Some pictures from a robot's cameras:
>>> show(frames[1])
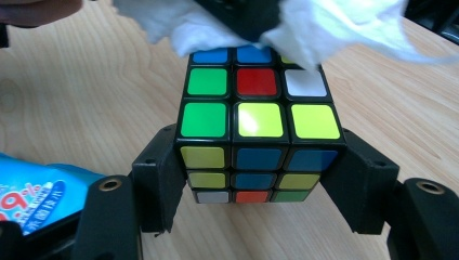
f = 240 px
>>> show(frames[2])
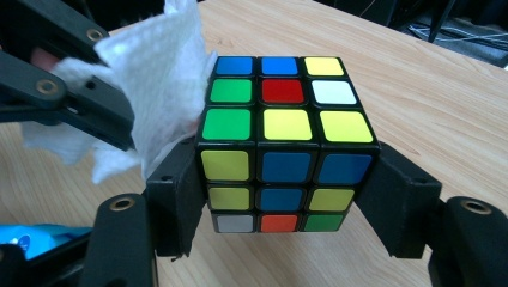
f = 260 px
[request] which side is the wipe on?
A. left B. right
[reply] A. left
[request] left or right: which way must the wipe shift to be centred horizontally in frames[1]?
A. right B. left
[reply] B. left
